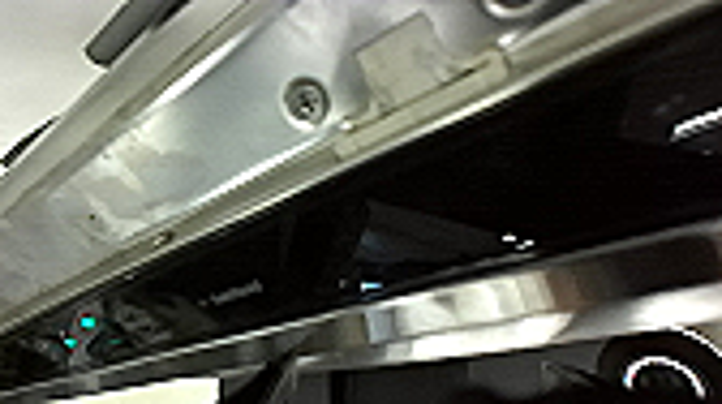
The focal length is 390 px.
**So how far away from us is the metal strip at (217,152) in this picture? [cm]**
13.0 cm

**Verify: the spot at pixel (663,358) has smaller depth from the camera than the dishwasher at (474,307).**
nope

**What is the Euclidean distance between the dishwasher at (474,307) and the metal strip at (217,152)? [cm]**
10.0 cm

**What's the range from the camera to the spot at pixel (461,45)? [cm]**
9.2 cm

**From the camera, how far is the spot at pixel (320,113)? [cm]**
11.1 cm

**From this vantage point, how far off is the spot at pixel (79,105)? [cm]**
14.6 cm

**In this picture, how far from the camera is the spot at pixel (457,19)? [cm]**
8.9 cm

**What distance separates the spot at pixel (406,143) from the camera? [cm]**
10.8 cm

